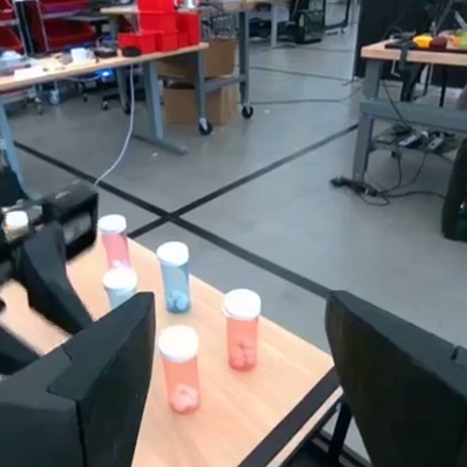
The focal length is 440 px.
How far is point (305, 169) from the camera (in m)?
3.15
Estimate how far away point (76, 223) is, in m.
0.30
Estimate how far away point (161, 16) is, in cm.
290.2
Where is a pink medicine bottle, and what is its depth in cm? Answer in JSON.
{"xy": [178, 338], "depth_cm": 28.2}
